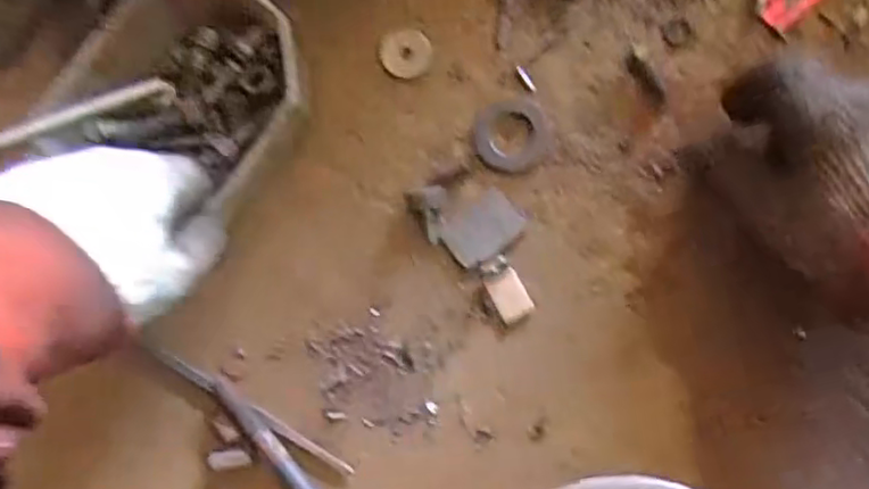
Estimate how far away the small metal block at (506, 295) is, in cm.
44.4
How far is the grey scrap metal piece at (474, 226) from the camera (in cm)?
45.1
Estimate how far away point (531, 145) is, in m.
0.445
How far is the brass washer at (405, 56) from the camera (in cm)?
46.0
